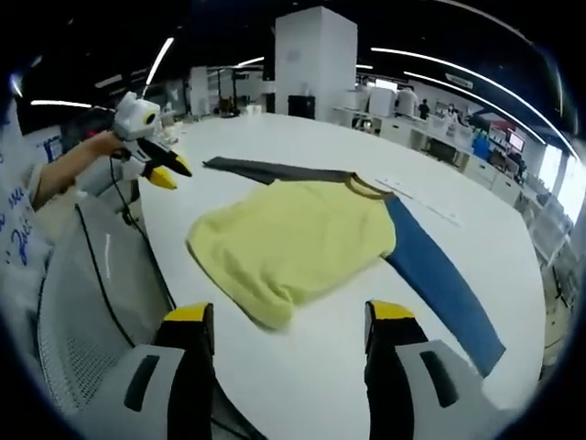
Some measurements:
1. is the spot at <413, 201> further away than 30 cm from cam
Yes
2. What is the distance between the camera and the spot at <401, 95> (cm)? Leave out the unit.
294.4
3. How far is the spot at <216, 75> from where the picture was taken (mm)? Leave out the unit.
4606
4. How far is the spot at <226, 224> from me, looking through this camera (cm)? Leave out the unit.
32.7
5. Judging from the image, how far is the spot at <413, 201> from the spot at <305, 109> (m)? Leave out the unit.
2.571
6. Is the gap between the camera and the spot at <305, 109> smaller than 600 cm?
Yes
